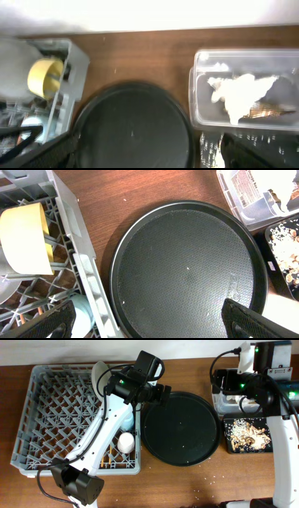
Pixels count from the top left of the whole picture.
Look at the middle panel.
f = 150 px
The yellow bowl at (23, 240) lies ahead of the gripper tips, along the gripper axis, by 4.5 in.
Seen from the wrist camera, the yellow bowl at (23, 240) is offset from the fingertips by 6.5 in left.
